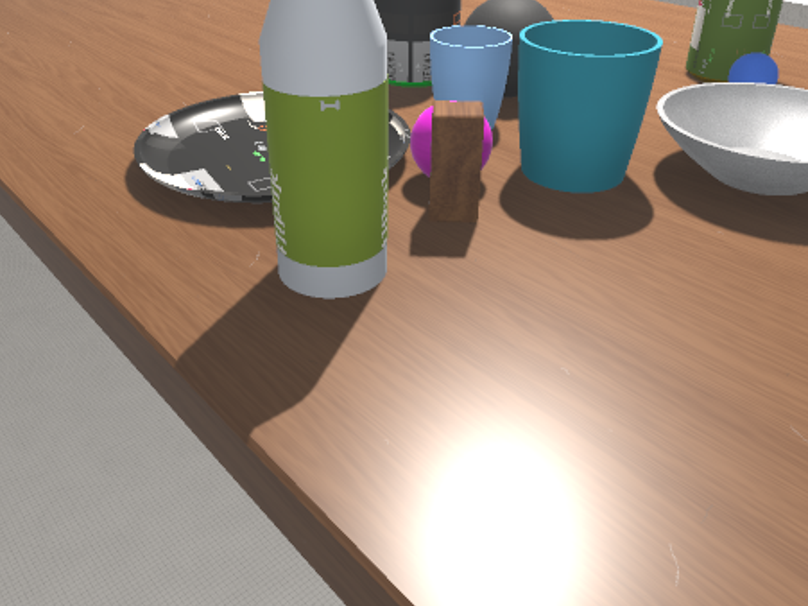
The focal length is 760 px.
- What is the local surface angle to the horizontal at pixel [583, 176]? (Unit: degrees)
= 82
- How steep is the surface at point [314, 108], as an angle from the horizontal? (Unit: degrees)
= 90
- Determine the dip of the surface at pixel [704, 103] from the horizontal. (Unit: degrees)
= 50
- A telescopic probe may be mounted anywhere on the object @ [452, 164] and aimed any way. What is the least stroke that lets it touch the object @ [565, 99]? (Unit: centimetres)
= 3.5
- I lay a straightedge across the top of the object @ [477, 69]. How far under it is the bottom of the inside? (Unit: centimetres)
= 5.3
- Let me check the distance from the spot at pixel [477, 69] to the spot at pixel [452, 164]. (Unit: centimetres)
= 10.9
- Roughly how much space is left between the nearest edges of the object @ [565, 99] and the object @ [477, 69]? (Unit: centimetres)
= 2.9
